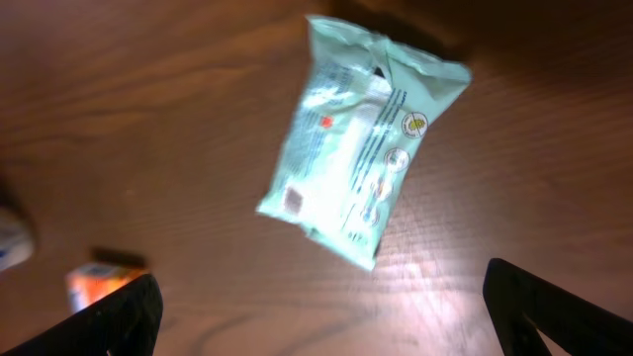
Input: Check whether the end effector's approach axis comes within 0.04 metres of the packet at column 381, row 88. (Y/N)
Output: N
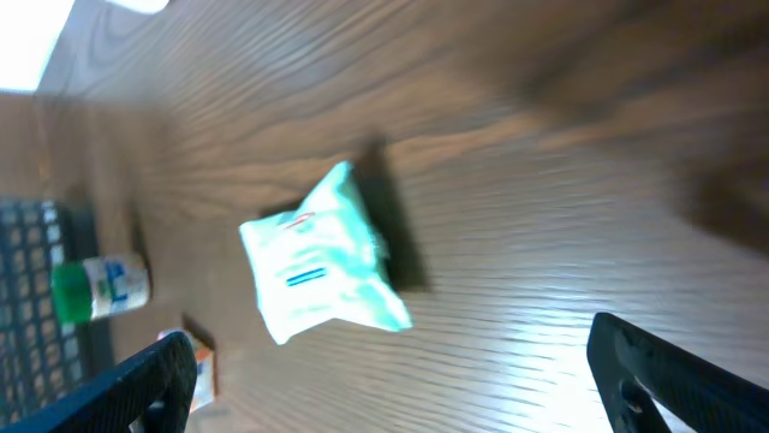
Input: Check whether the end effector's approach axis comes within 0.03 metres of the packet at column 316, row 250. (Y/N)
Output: N
